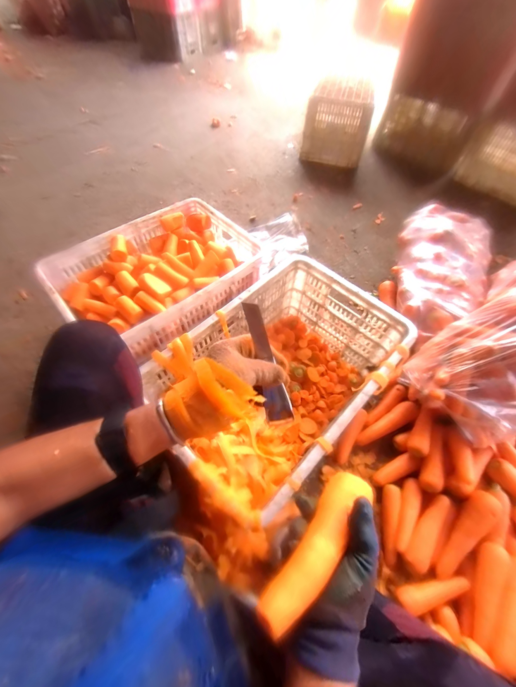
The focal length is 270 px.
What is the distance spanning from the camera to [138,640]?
0.171 meters

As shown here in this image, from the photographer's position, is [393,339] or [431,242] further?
[431,242]

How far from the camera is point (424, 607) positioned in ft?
1.802

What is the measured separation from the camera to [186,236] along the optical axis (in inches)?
34.23

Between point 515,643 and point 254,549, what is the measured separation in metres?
0.486

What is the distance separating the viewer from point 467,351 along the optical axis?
64.3cm

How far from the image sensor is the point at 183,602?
0.676 feet

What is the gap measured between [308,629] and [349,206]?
1.447 metres

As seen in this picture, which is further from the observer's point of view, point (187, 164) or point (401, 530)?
point (187, 164)

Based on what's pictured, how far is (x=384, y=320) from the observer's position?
63.2 centimetres

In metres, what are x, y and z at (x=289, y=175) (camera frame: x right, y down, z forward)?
(0.173, -0.911, 1.471)

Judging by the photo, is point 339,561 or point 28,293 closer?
point 339,561

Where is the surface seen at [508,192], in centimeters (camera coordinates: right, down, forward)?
(123.4, -74.5, 133.9)

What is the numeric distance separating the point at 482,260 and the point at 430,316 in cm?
32.2

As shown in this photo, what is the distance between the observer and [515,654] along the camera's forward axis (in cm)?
47.8

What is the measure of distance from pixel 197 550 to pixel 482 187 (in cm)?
192.0

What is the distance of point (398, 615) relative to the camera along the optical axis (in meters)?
0.384

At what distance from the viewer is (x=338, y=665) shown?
0.807 ft

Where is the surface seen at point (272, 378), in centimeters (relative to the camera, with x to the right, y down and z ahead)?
(1.8, 4.3, 33.5)

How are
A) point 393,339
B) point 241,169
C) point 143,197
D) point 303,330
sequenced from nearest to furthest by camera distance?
point 393,339 → point 303,330 → point 143,197 → point 241,169

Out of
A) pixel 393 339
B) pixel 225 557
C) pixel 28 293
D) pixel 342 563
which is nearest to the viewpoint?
pixel 342 563

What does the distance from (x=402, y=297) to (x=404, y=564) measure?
0.676 metres

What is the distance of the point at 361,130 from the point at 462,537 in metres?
1.730
